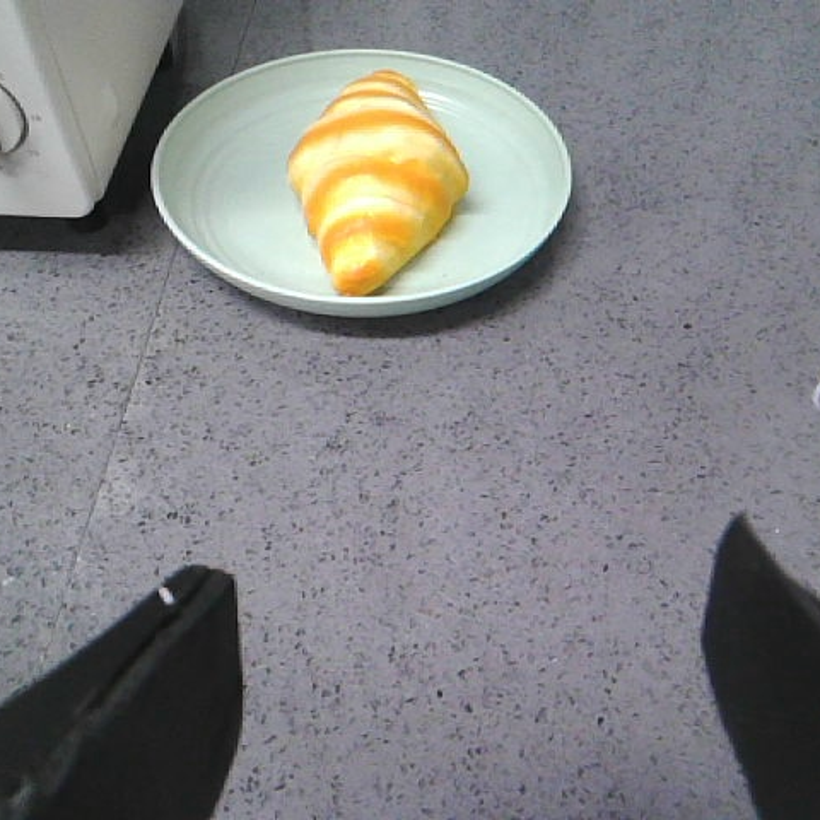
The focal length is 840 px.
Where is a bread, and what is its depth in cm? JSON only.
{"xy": [378, 175], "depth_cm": 36.8}
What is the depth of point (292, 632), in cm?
28.0
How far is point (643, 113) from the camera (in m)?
0.488
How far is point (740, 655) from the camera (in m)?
0.103
